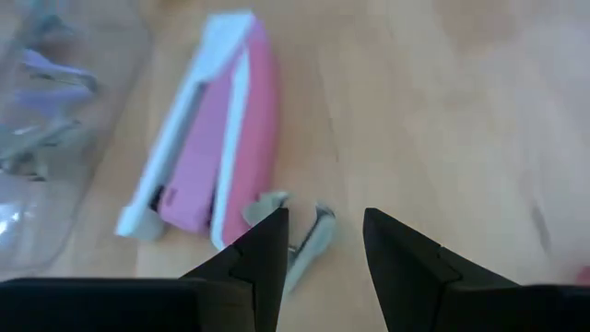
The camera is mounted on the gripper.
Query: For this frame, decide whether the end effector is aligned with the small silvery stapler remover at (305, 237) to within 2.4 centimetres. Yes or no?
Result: No.
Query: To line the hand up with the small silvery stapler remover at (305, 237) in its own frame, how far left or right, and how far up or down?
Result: 0.2 inches left and 1.7 inches down.
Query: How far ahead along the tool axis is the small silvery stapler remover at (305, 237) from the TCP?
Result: 2.1 inches.
